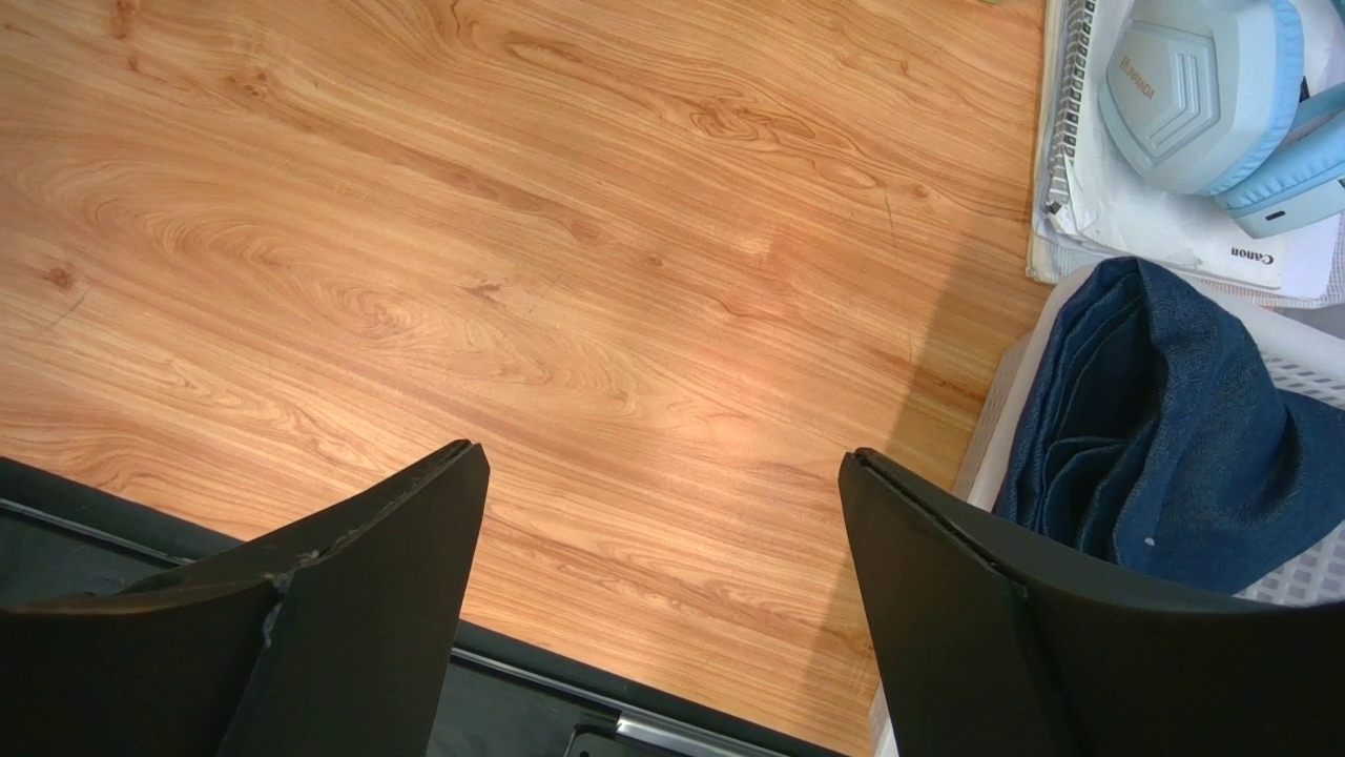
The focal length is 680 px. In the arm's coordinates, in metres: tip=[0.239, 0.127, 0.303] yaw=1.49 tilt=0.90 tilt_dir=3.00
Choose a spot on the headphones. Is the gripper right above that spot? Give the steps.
Headphones: at (1216, 133)
Spot straight below the gripper: (634, 410)
Gap right in the picture ≈ 0.316 m
Gap up in the picture ≈ 0.152 m
Picture right, in the arm's axes = (cos(yaw), sin(yaw)) = (cos(1.49), sin(1.49)) = (0.081, 0.997)
Picture up, in the arm's axes = (-sin(yaw), cos(yaw)) = (-0.997, 0.081)
Move = gap right · picture right + gap up · picture up = 0.316 · (0.081, 0.997) + 0.152 · (-0.997, 0.081) = (-0.126, 0.327) m
Target = tip + move = (0.239, 0.127) + (-0.126, 0.327) = (0.113, 0.454) m
Distance to move = √((-0.126)² + 0.327²) = 0.350 m
Lined up (within 0.02 m)? 0.350 ≥ 0.02, so no
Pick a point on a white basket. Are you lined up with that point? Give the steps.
White basket: at (1300, 350)
Spot straight below the gripper: (634, 410)
Gap right in the picture ≈ 0.353 m
Gap up in the picture ≈ 0.033 m
Picture right, in the arm's axes = (cos(yaw), sin(yaw)) = (cos(1.49), sin(1.49)) = (0.081, 0.997)
Picture up, in the arm's axes = (-sin(yaw), cos(yaw)) = (-0.997, 0.081)
Move = gap right · picture right + gap up · picture up = 0.353 · (0.081, 0.997) + 0.033 · (-0.997, 0.081) = (-0.004, 0.355) m
Target = tip + move = (0.239, 0.127) + (-0.004, 0.355) = (0.235, 0.482) m
Distance to move = √((-0.004)² + 0.355²) = 0.355 m
Lined up (within 0.02 m)? 0.355 ≥ 0.02, so no
